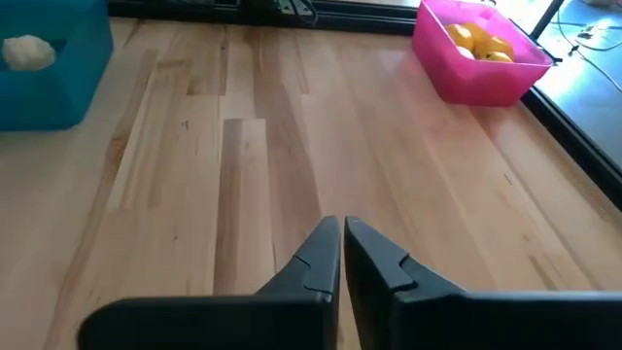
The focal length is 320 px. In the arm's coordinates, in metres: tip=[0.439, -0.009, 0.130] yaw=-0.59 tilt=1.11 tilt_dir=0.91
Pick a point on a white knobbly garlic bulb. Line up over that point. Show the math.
White knobbly garlic bulb: pixel (29, 53)
Where the gripper would land: (307, 342)
Gap right in the picture ≈ -0.285 m
Gap up in the picture ≈ 0.237 m
Picture right, in the arm's axes = (cos(yaw), sin(yaw)) = (cos(-0.59), sin(-0.59)) = (0.831, -0.556)
Picture up, in the arm's axes = (-sin(yaw), cos(yaw)) = (0.556, 0.831)
Move = gap right × picture right + gap up × picture up = -0.285 × (0.831, -0.556) + 0.237 × (0.556, 0.831) = (-0.105, 0.355) m
Target = tip + move = (0.439, -0.009) + (-0.105, 0.355) = (0.334, 0.346) m
Length of the move = √((-0.105)² + 0.355²) = 0.370 m
Lined up to begin with (within 0.02 m)? 0.370 ≥ 0.02, so no
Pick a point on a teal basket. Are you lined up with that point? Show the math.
Teal basket: pixel (46, 95)
Where the gripper would land: (307, 342)
Gap right in the picture ≈ -0.231 m
Gap up in the picture ≈ 0.169 m
Picture right, in the arm's axes = (cos(yaw), sin(yaw)) = (cos(-0.59), sin(-0.59)) = (0.831, -0.556)
Picture up, in the arm's axes = (-sin(yaw), cos(yaw)) = (0.556, 0.831)
Move = gap right × picture right + gap up × picture up = -0.231 × (0.831, -0.556) + 0.169 × (0.556, 0.831) = (-0.098, 0.269) m
Target = tip + move = (0.439, -0.009) + (-0.098, 0.269) = (0.341, 0.260) m
Length of the move = √((-0.098)² + 0.269²) = 0.286 m
Lined up (within 0.02 m)? 0.286 ≥ 0.02, so no
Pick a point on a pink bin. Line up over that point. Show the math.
Pink bin: pixel (471, 82)
Where the gripper would land: (307, 342)
Gap right in the picture ≈ 0.193 m
Gap up in the picture ≈ 0.288 m
Picture right, in the arm's axes = (cos(yaw), sin(yaw)) = (cos(-0.59), sin(-0.59)) = (0.831, -0.556)
Picture up, in the arm's axes = (-sin(yaw), cos(yaw)) = (0.556, 0.831)
Move = gap right × picture right + gap up × picture up = 0.193 × (0.831, -0.556) + 0.288 × (0.556, 0.831) = (0.321, 0.132) m
Target = tip + move = (0.439, -0.009) + (0.321, 0.132) = (0.760, 0.123) m
Length of the move = √(0.321² + 0.132²) = 0.347 m
Lined up to begin with (within 0.02 m)? 0.347 ≥ 0.02, so no
